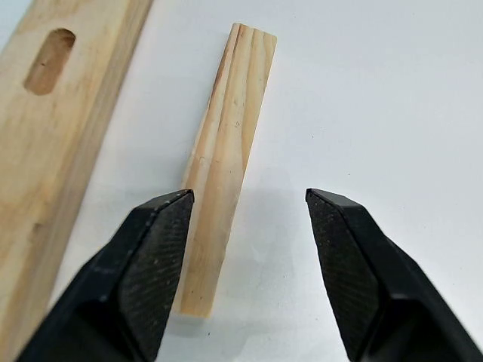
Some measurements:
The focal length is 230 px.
Figure out the length of the short crossbar. Answer: 6.0 inches
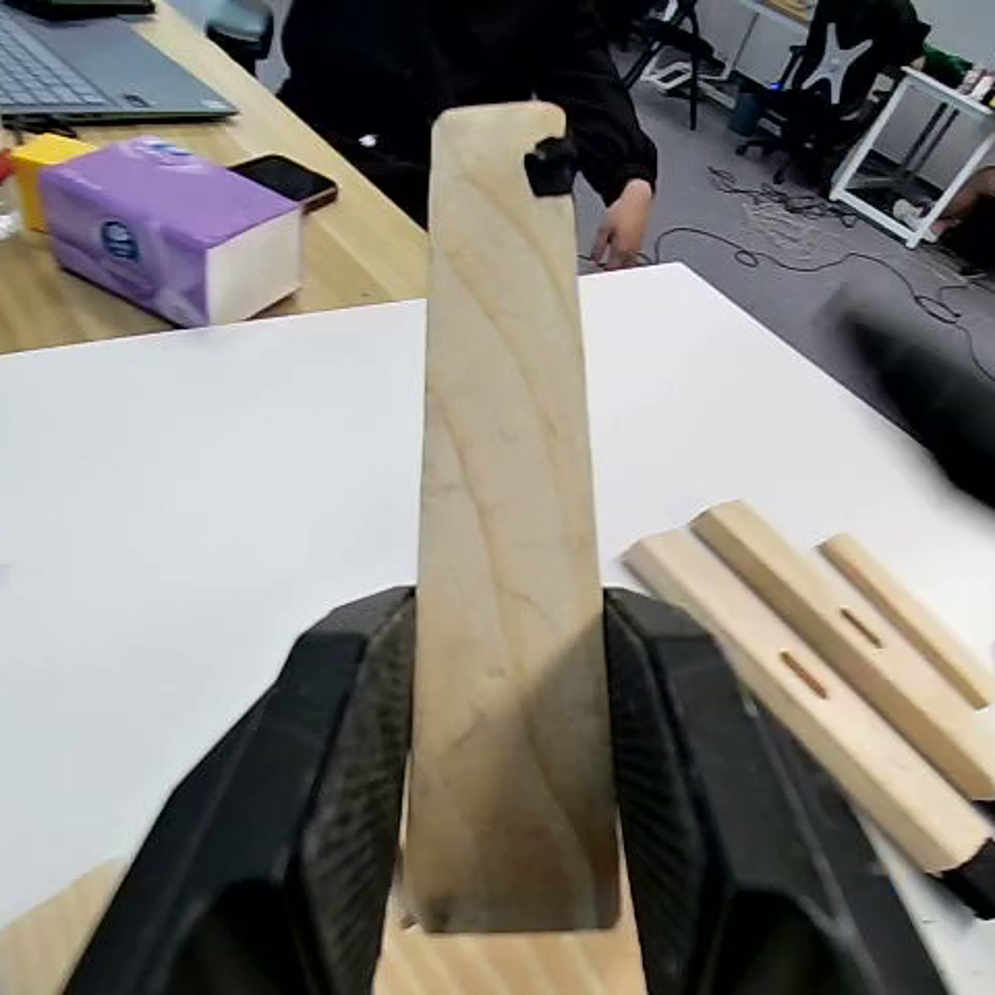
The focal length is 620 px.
Figure out the length of the short wooden bar. Answer: 5.5 inches
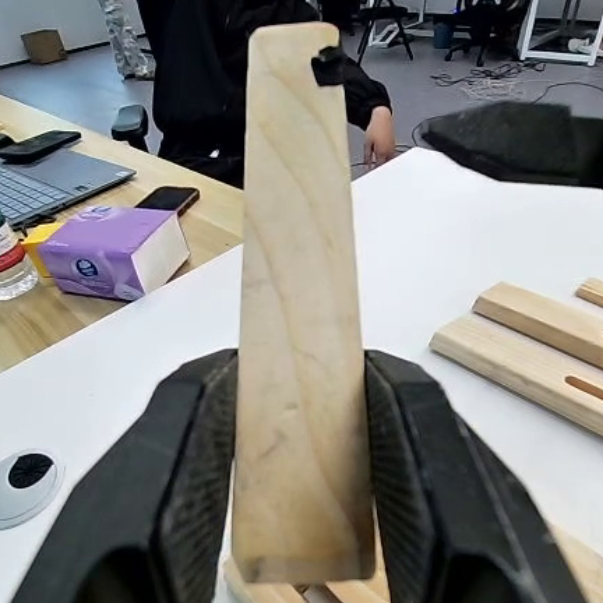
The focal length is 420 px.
Figure out the length of the short wooden crossbar. Answer: 5.4 inches
